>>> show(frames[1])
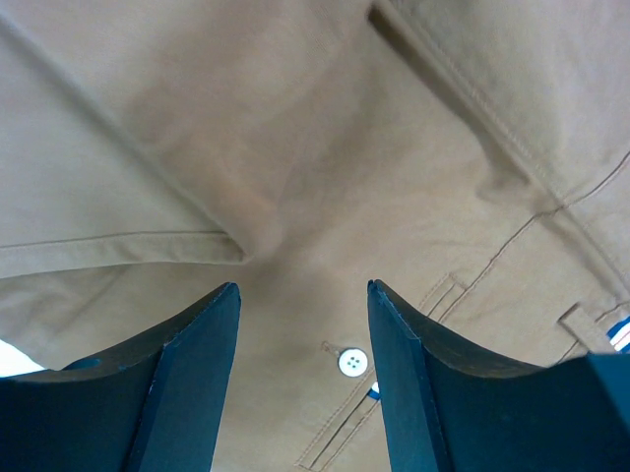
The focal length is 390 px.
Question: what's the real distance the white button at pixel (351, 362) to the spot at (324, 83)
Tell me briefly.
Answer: Roughly 0.144 m in a straight line.

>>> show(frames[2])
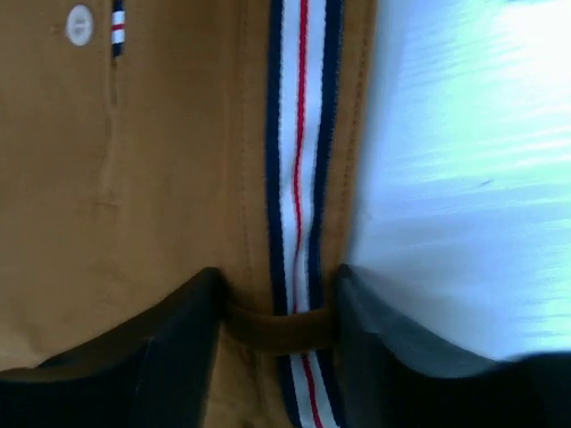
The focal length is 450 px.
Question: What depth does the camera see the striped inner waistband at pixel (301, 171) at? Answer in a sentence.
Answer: The camera is 0.137 m from the striped inner waistband at pixel (301, 171).

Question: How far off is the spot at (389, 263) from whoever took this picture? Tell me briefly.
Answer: Looks like 0.143 m.

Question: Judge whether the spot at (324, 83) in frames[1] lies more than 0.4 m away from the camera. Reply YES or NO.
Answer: NO

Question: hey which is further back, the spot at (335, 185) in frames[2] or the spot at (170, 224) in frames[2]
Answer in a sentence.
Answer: The spot at (170, 224) in frames[2] is more distant.

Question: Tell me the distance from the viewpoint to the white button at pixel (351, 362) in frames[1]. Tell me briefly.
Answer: Maybe 0.210 m.

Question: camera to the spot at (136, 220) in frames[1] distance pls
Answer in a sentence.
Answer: That's 0.194 m.

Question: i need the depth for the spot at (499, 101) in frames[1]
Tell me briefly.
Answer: About 0.191 m.

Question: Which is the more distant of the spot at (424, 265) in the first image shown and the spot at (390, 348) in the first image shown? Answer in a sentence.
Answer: The spot at (424, 265) in the first image shown is further.

